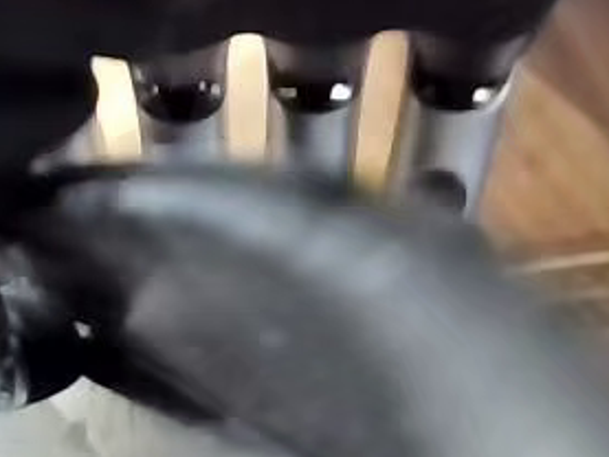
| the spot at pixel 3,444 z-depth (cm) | 13.1 |
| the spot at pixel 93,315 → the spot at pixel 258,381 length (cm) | 2.3 |
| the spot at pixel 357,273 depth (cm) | 7.4 |
